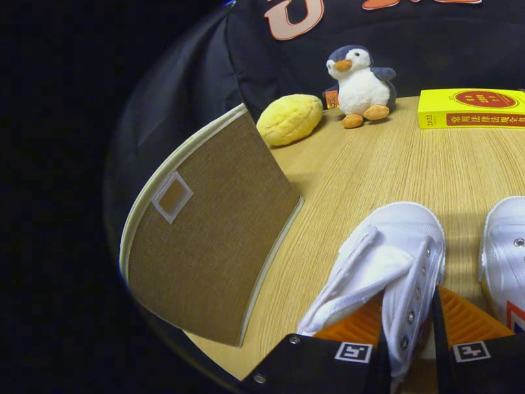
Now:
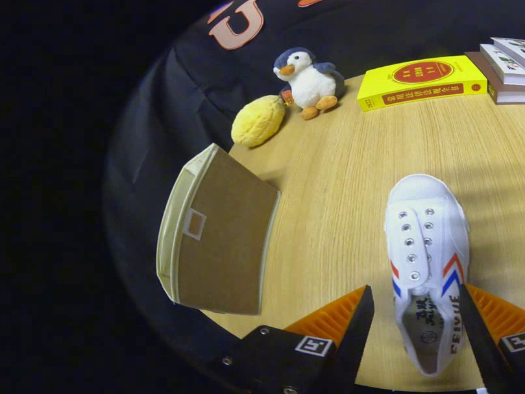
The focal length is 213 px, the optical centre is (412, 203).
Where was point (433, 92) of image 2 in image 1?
[501, 120]
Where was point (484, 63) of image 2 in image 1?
out of view
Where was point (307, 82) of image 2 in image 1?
[361, 85]
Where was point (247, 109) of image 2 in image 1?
[284, 99]
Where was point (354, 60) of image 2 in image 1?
[406, 81]
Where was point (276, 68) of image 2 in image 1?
[331, 61]
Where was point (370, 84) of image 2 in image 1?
[429, 101]
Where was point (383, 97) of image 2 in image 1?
[448, 115]
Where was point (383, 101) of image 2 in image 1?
[446, 121]
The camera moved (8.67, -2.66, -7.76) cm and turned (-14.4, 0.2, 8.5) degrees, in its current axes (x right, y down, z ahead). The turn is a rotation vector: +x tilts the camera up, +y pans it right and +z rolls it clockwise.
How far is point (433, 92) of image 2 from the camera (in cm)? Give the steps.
In image 1: (501, 120)
Lens distortion: too large to triangulate
Estimated depth ≈ 35.5 cm
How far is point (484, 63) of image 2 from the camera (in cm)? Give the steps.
In image 1: out of view, so can't triangulate
Estimated depth ≈ 35.6 cm
